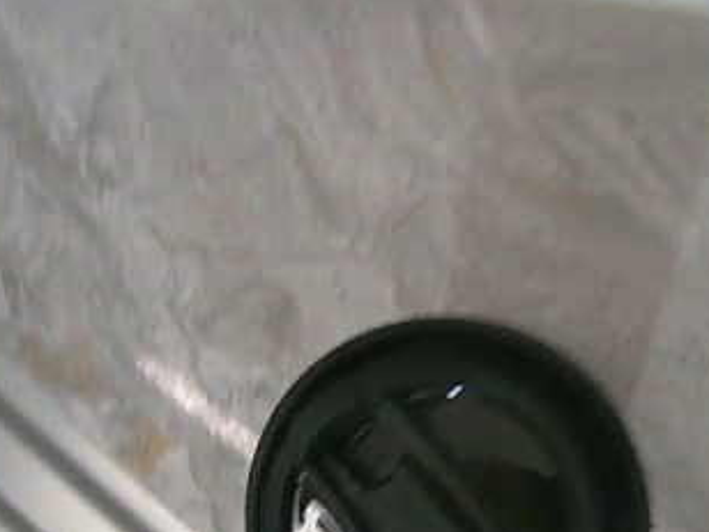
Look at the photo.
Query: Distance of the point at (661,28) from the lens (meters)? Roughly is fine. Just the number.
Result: 0.22
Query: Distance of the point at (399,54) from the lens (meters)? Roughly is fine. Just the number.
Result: 0.32
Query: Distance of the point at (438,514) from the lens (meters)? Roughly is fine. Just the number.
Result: 0.17
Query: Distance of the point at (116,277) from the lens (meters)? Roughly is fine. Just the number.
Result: 0.34
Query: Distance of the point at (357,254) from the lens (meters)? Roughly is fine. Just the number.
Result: 0.32
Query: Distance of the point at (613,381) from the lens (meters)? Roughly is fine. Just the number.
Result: 0.28
